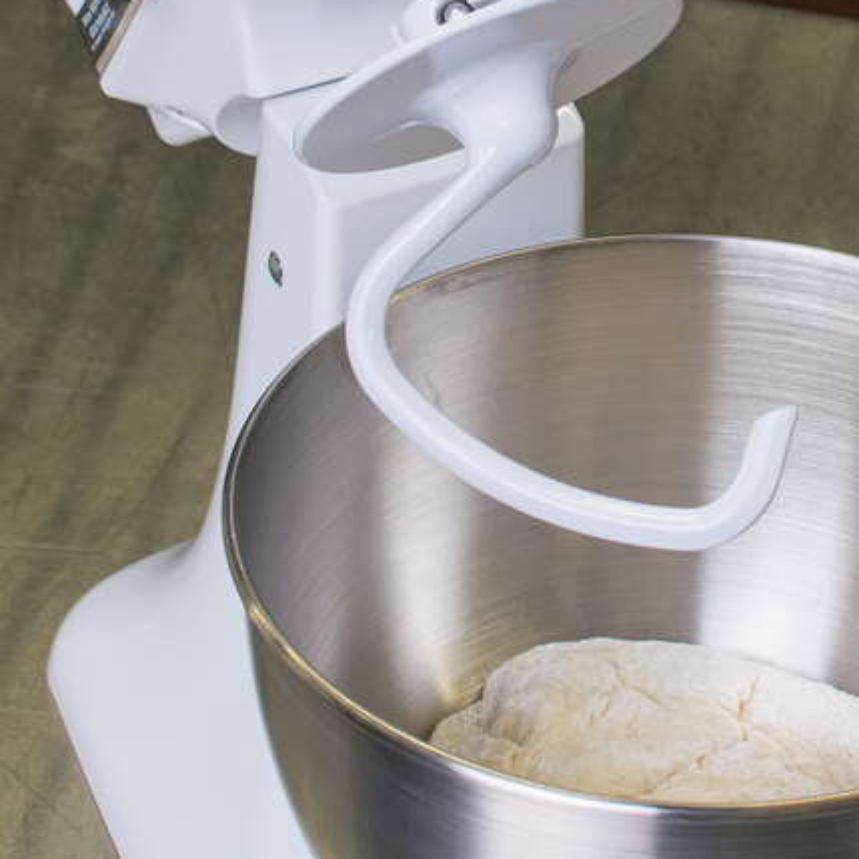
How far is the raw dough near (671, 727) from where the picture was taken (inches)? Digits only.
33.4
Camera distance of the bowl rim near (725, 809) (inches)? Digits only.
26.2
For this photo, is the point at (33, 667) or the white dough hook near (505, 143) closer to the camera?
white dough hook near (505, 143)
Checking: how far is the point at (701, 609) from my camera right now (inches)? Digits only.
36.1
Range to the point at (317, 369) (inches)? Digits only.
32.1
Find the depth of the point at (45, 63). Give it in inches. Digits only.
47.1
